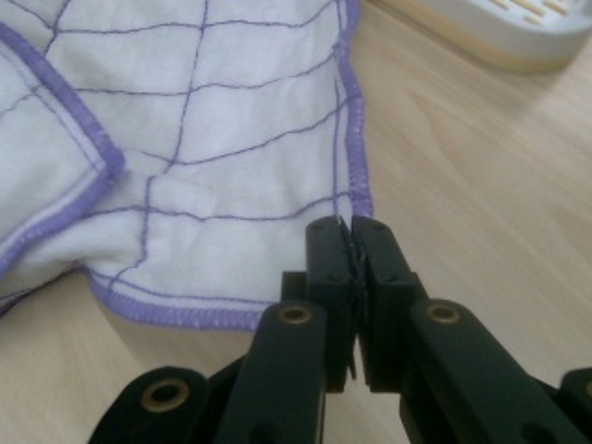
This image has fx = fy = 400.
Let me know the depth of the cloth @ x=193, y=139. I need it in m. No need to be exact. Leave out the unit.
0.18
Find the distance between pixel x=137, y=148 and the camera. I need it in m. No need to be exact. Leave out the unit.
0.18
Estimate the distance between the camera and pixel x=65, y=369. I need it in m. No need to be exact. Leave out the unit.
0.15
I'd like the distance from the camera to pixel x=276, y=134. I need it in m. No need to be exact. Leave out the unit.
0.18
